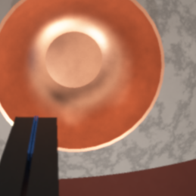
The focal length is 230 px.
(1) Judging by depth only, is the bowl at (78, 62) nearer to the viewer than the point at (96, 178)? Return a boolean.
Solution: true
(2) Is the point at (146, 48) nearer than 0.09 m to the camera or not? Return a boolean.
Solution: false
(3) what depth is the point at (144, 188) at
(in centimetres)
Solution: 163.2 cm
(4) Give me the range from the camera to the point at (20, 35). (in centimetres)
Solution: 19.3 cm
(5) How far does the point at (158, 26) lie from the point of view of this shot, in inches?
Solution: 9.4 in
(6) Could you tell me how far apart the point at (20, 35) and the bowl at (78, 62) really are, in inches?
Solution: 2.6 in
